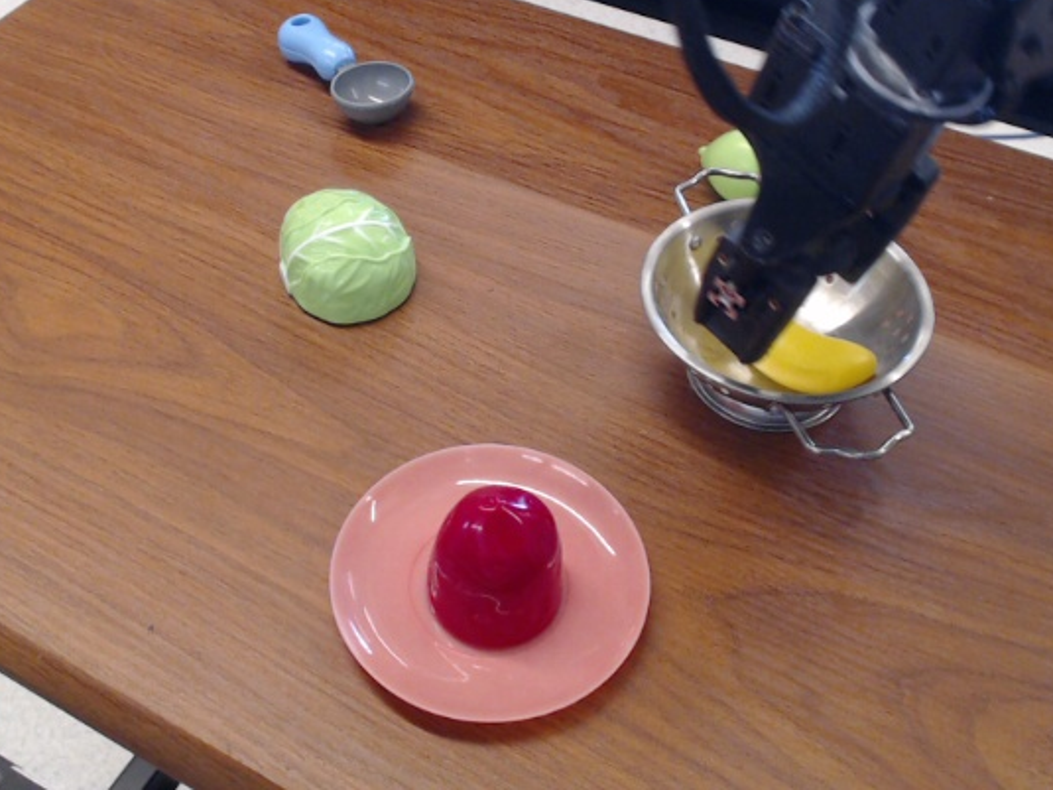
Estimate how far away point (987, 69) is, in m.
0.299
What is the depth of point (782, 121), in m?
0.338
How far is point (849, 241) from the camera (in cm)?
39.9
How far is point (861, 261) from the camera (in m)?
0.400
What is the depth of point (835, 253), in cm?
40.6
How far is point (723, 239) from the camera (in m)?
0.345
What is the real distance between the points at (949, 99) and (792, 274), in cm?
6.5
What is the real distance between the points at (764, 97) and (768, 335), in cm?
7.0
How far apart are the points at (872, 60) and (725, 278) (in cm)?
7.2
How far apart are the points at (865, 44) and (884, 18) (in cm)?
0.8
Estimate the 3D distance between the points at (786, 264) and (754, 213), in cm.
1.9
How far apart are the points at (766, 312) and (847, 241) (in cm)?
7.1
